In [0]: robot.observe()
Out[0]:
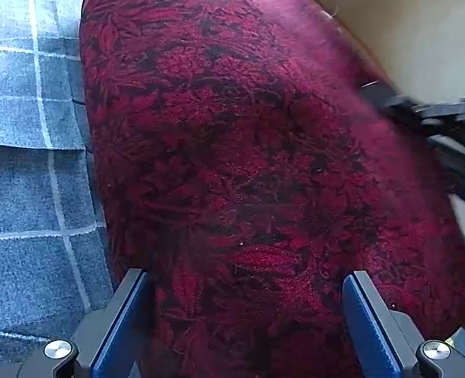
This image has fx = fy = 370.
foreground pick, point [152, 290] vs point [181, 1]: Point [152, 290].
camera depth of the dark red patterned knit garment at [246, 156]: 12 centimeters.
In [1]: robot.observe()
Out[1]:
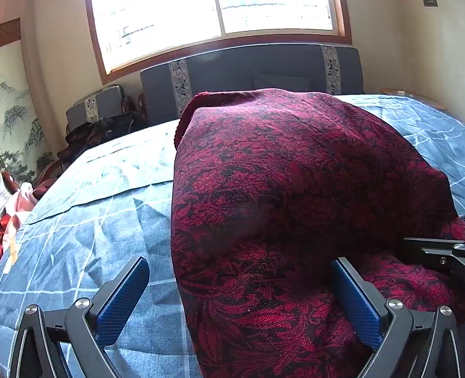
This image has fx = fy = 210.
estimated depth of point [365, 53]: 128 centimeters.
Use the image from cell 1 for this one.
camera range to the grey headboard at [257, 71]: 123 centimeters.
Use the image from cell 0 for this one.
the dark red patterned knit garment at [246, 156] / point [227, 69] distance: 3 centimeters.
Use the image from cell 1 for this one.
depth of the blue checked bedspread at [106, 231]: 25 centimeters.
